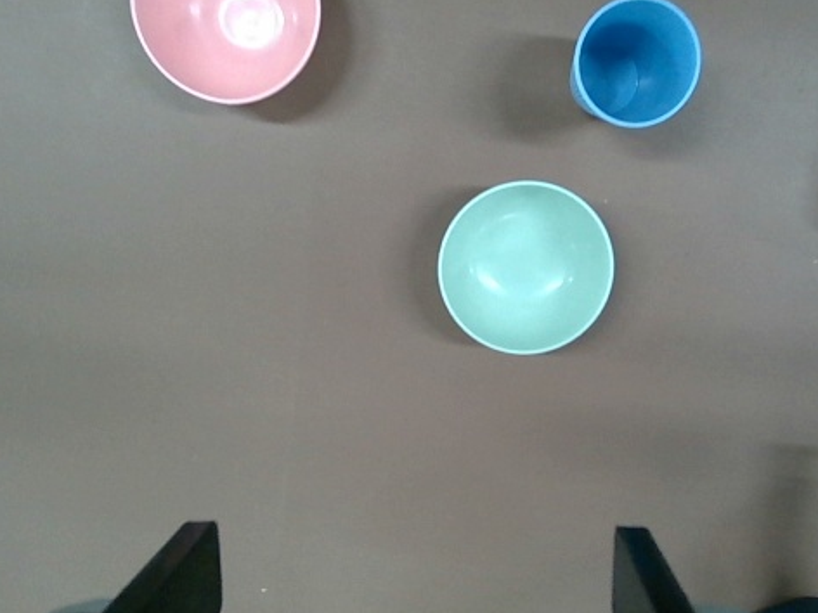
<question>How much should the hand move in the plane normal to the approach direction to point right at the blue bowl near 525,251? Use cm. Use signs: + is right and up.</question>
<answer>+6.4, +5.1</answer>
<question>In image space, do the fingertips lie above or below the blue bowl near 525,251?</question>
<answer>below</answer>
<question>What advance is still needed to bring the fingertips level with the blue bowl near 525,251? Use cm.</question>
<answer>40.5</answer>
